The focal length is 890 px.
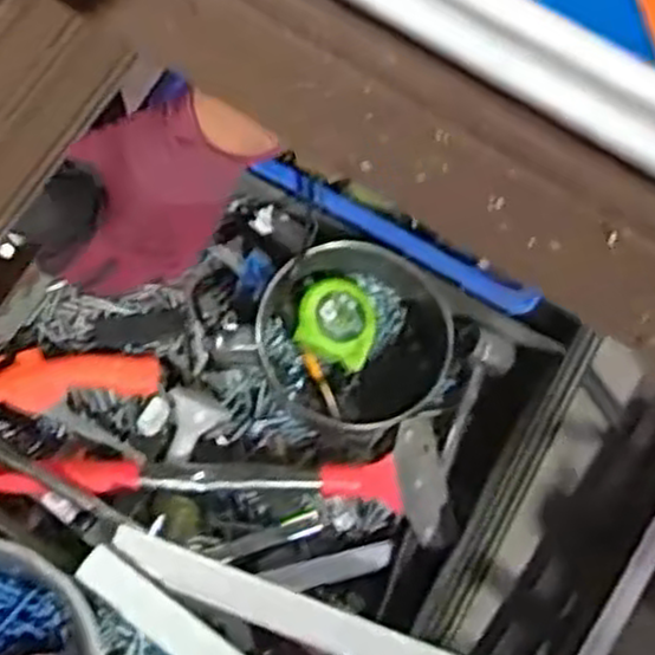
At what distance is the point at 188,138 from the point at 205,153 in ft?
0.043

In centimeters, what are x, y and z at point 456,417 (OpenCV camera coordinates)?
(10.5, 7.2, 75.0)

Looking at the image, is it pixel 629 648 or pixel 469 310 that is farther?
pixel 629 648

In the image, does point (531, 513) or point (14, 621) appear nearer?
point (14, 621)

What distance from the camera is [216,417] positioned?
28.04 inches

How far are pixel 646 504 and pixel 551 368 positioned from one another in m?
0.590

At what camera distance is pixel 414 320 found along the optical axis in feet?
2.442

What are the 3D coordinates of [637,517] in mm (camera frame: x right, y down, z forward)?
(403, 244, 1228)

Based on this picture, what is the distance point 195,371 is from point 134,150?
0.879 feet

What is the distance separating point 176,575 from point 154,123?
12.74 inches

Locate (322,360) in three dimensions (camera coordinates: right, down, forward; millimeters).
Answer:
(-5, 25, 733)

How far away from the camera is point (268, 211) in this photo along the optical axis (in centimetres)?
75.6

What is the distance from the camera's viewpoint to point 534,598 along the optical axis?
1220 mm

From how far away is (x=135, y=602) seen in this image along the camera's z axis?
0.641m

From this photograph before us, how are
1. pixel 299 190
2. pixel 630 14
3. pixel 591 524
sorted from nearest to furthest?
pixel 630 14
pixel 299 190
pixel 591 524

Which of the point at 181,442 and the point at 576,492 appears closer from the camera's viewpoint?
the point at 181,442

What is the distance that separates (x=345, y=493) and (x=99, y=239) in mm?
293

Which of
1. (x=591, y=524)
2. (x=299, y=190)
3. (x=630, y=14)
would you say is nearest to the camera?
(x=630, y=14)

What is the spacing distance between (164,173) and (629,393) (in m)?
0.922

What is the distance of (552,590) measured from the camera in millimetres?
1218

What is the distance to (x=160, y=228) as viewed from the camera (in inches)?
22.29

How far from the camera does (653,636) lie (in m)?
1.316

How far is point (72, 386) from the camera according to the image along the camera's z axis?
0.723m
